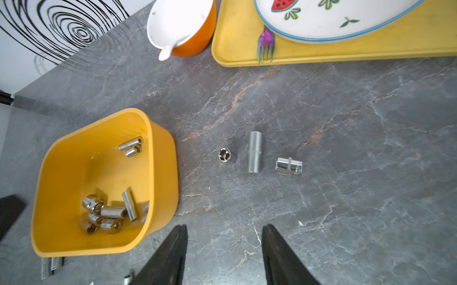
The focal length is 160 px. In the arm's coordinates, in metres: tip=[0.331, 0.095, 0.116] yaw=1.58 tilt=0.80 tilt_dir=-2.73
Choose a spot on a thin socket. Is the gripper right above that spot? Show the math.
Thin socket: pixel (254, 149)
Where the gripper would land: (259, 210)
Offset right in the picture ≈ 0.001 m
Offset up in the picture ≈ 0.067 m
Picture right, in the arm's axes = (cos(yaw), sin(yaw)) = (cos(1.58), sin(1.58)) = (-0.009, 1.000)
Picture up, in the arm's axes = (-sin(yaw), cos(yaw)) = (-1.000, -0.009)
Move = offset right * picture right + offset up * picture up = 0.001 * (-0.009, 1.000) + 0.067 * (-1.000, -0.009) = (-0.067, 0.000) m
Target = tip + move = (0.331, 0.095) + (-0.067, 0.000) = (0.264, 0.095) m
Distance to move = sqrt((-0.067)^2 + 0.000^2) = 0.067 m
Lined up (within 0.02 m)? 0.067 >= 0.02, so no
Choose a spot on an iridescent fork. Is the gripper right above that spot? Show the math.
Iridescent fork: pixel (267, 37)
Where the gripper would land: (259, 210)
Offset right in the picture ≈ 0.025 m
Offset up in the picture ≈ 0.219 m
Picture right, in the arm's axes = (cos(yaw), sin(yaw)) = (cos(1.58), sin(1.58)) = (-0.009, 1.000)
Picture up, in the arm's axes = (-sin(yaw), cos(yaw)) = (-1.000, -0.009)
Move = offset right * picture right + offset up * picture up = 0.025 * (-0.009, 1.000) + 0.219 * (-1.000, -0.009) = (-0.219, 0.023) m
Target = tip + move = (0.331, 0.095) + (-0.219, 0.023) = (0.112, 0.118) m
Distance to move = sqrt((-0.219)^2 + 0.023^2) = 0.220 m
Lined up (within 0.02 m)? 0.220 >= 0.02, so no
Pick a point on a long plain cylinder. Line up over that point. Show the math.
Long plain cylinder: pixel (110, 211)
Where the gripper would land: (259, 210)
Offset right in the picture ≈ -0.234 m
Offset up in the picture ≈ -0.012 m
Picture right, in the arm's axes = (cos(yaw), sin(yaw)) = (cos(1.58), sin(1.58)) = (-0.009, 1.000)
Picture up, in the arm's axes = (-sin(yaw), cos(yaw)) = (-1.000, -0.009)
Move = offset right * picture right + offset up * picture up = -0.234 * (-0.009, 1.000) + (-0.012) * (-1.000, -0.009) = (0.014, -0.234) m
Target = tip + move = (0.331, 0.095) + (0.014, -0.234) = (0.345, -0.139) m
Distance to move = sqrt(0.014^2 + (-0.234)^2) = 0.234 m
Lined up to begin with (within 0.02 m)? 0.234 >= 0.02, so no
